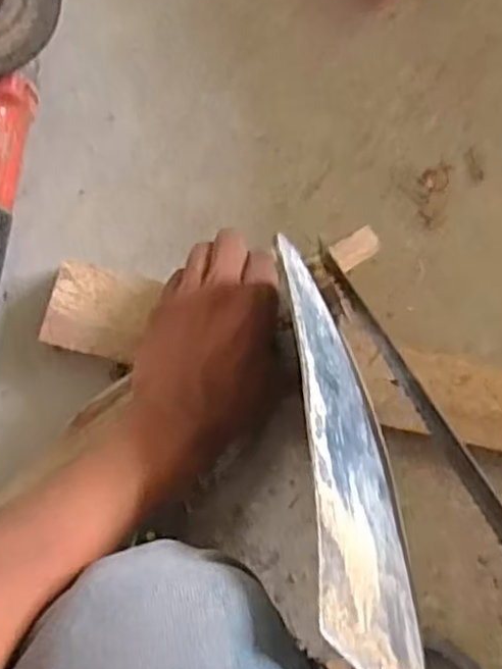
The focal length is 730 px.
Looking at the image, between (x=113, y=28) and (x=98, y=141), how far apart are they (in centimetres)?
8.2

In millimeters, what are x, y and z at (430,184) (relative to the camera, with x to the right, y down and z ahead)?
(133, -112, 556)

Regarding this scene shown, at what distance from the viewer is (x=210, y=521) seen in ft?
1.716

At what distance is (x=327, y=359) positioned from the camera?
1.175 ft

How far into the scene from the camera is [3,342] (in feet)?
1.716

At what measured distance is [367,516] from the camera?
33.2cm

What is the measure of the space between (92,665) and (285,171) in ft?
1.265

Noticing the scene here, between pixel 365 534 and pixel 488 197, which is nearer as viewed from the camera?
pixel 365 534

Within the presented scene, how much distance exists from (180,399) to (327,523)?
14.3 cm

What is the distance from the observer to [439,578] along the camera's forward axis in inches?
21.41

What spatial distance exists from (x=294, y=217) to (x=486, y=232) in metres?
0.147

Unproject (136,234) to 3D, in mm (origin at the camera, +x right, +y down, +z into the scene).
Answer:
(-84, -73, 538)

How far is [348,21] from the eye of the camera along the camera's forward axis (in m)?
0.558

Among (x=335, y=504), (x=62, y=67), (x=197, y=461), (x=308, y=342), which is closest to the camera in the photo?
(x=335, y=504)

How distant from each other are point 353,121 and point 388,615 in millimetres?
371

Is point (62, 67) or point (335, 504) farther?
point (62, 67)

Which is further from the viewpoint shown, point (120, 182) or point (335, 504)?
point (120, 182)

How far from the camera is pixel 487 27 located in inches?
22.35

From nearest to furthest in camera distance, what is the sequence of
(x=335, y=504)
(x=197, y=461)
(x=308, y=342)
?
(x=335, y=504)
(x=308, y=342)
(x=197, y=461)

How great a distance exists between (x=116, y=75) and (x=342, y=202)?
0.188 metres

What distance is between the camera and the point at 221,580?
0.287 meters

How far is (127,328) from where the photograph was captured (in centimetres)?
49.2

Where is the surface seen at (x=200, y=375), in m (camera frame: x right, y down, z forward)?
(-0.029, 0.024, 0.415)
